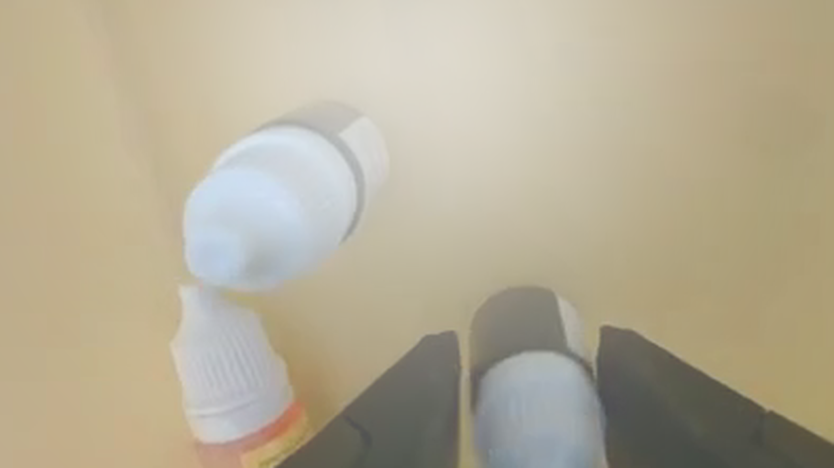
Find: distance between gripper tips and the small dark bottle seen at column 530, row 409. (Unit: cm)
~2.2cm
